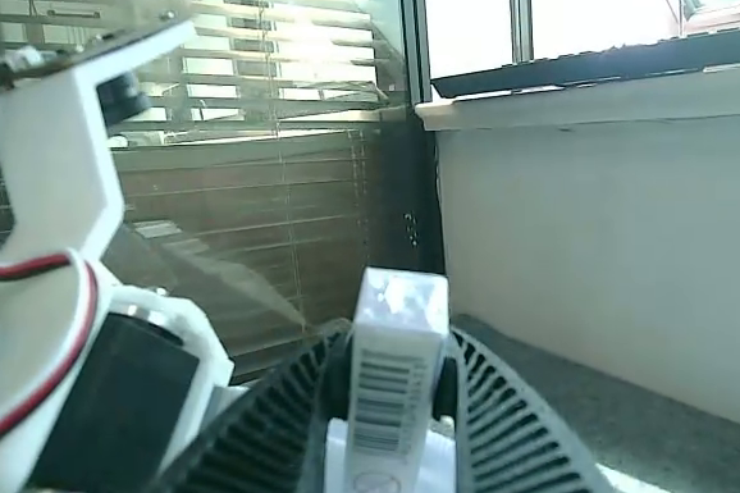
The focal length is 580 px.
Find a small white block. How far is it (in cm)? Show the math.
Pixel: (391, 425)
Opposite edges: (349, 394), (432, 404)
Size in the image = sqrt((432 - 349)^2 + (404 - 394)^2) = 84 px
Actual size: about 1.6 cm
Distance = focal length * actual size / size in the image = 580 * 1.6 / 84 = 11.0 cm
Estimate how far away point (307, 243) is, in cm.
68.2
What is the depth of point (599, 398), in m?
0.515
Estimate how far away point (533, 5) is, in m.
0.802
